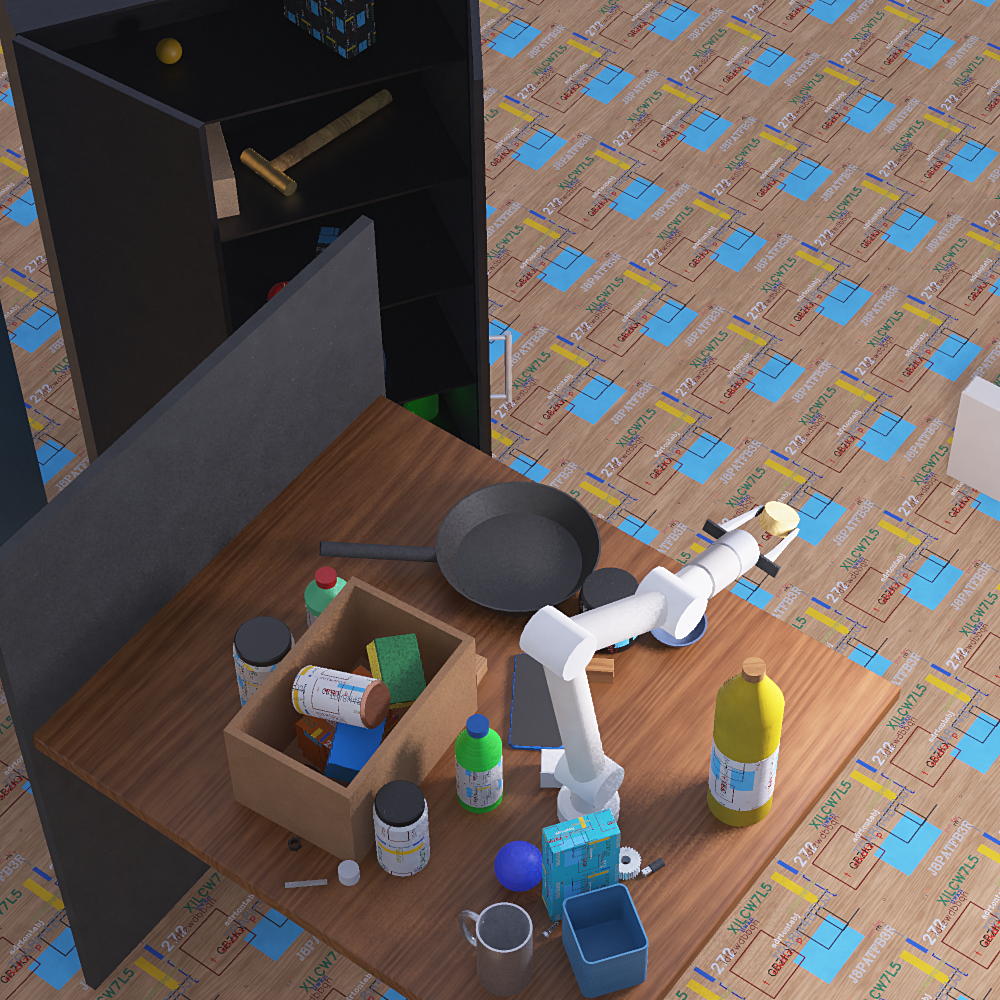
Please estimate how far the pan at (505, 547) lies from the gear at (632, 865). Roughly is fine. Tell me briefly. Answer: Around 0.6 meters, point to point.
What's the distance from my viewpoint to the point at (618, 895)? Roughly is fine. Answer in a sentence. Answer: Its depth is about 3.4 meters.
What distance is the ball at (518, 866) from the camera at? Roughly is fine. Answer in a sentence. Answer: The camera is 3.4 meters from the ball at (518, 866).
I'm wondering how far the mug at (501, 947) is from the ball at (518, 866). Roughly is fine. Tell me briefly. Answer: Just about 0.1 meters.
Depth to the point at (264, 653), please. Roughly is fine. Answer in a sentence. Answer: It's 3.5 meters away.
